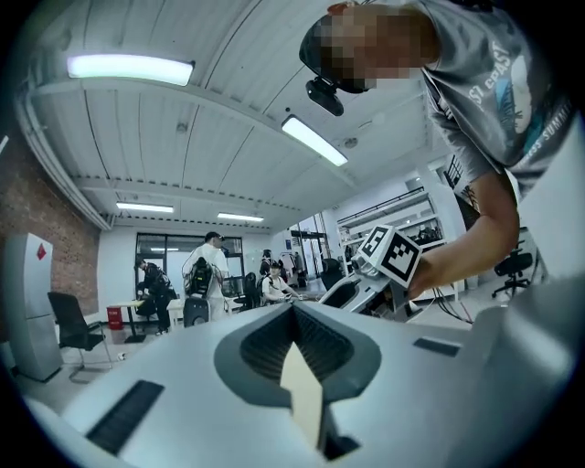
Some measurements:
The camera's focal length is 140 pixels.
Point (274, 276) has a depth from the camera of 2.46 m.
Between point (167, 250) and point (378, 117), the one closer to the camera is point (378, 117).
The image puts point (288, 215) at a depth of 4.67 m.
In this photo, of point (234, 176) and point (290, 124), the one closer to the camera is point (290, 124).
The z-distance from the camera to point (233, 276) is 4.58 m.
